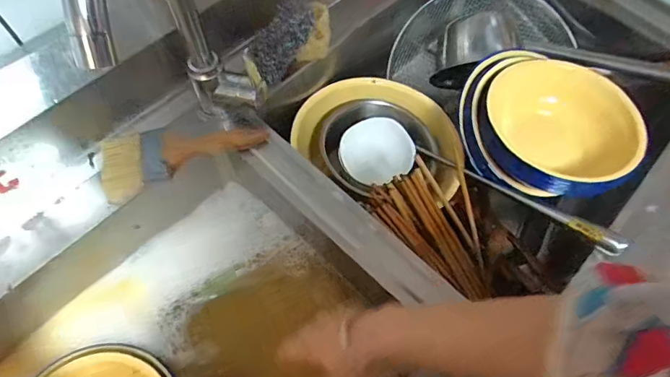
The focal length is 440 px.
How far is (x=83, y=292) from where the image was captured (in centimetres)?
52.9

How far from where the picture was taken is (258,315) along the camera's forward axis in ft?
1.875

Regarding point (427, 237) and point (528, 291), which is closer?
point (427, 237)

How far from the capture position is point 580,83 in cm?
60.0

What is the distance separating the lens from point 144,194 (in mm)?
527

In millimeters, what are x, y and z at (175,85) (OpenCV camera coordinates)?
(-196, -126, 539)

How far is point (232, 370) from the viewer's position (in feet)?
1.784

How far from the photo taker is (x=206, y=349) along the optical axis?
0.546m

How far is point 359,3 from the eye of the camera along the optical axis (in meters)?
0.723

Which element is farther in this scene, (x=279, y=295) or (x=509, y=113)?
(x=509, y=113)

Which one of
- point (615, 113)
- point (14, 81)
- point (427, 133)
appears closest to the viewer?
point (14, 81)

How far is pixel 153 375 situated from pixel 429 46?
2.246ft

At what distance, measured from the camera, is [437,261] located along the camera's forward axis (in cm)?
54.7

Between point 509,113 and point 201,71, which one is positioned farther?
point 509,113

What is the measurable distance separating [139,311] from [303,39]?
395mm

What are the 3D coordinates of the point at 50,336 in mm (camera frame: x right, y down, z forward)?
(-328, 170, 506)

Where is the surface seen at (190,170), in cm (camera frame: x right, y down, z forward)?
(-18.5, -2.4, 56.3)

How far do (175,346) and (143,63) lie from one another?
343mm

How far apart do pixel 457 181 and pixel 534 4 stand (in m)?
0.358

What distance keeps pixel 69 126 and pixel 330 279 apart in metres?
0.356

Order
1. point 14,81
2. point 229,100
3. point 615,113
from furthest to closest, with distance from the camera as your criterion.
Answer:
point 615,113
point 229,100
point 14,81

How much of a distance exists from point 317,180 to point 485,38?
38.4 cm

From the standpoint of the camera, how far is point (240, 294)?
1.903 feet
